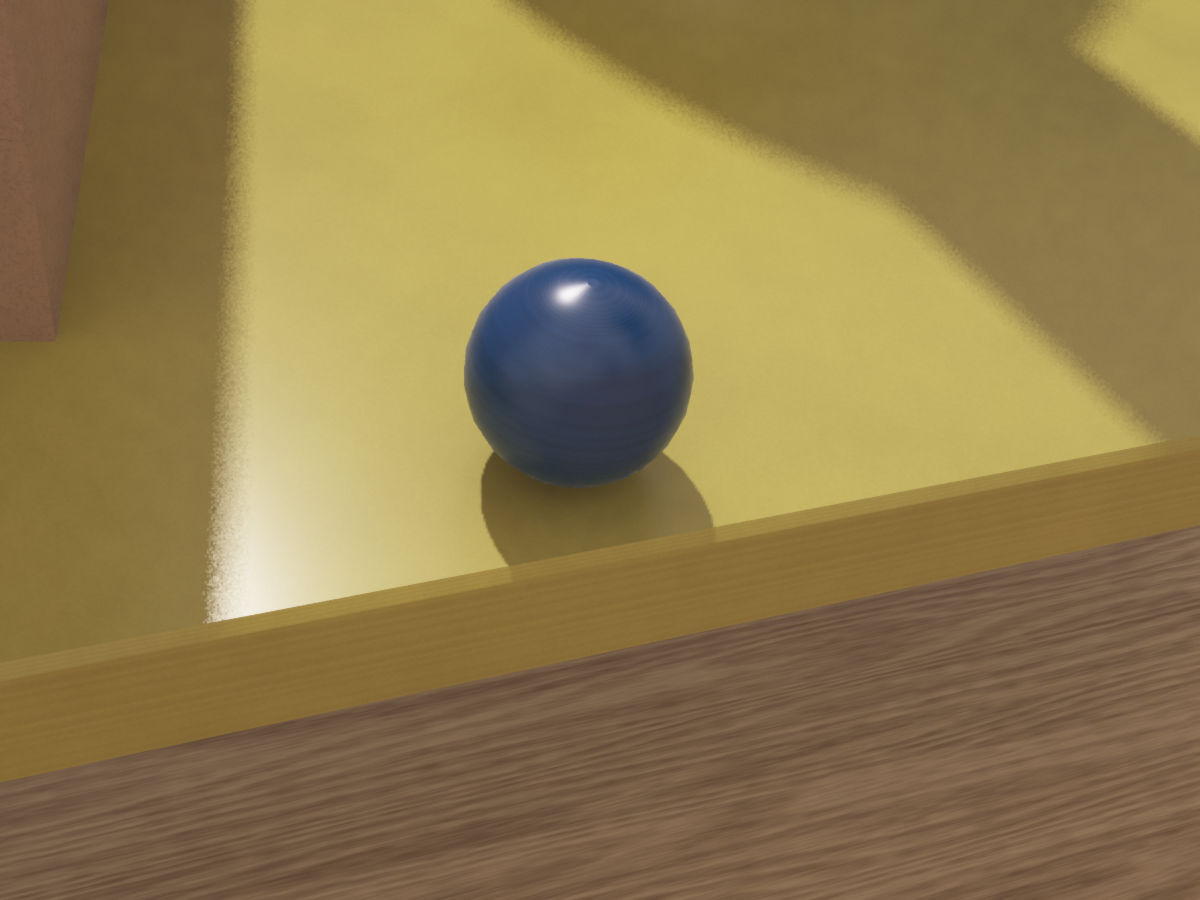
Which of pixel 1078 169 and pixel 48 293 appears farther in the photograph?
pixel 1078 169

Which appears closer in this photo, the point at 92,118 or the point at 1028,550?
the point at 1028,550

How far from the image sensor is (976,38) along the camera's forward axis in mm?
414

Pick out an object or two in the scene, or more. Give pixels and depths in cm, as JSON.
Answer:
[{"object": "ball", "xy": [578, 372], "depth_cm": 24.3}]

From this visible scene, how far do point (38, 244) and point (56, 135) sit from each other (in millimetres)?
30

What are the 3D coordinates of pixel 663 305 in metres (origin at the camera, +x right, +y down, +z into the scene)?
(0.011, -0.024, 0.255)

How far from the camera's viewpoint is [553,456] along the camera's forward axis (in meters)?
0.250

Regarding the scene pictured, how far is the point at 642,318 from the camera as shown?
9.78 inches

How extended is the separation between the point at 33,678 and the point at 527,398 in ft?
0.287

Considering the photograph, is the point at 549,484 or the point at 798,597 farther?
the point at 798,597

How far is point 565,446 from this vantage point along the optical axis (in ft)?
0.814

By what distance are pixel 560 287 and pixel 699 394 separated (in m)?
0.055

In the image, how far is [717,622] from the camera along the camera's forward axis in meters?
0.288

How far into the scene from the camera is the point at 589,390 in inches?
9.60

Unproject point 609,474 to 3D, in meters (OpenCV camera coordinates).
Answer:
(0.002, 0.004, 0.255)

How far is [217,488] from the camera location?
0.260 m

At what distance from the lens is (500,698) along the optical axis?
137.7cm

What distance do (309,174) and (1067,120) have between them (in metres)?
0.194
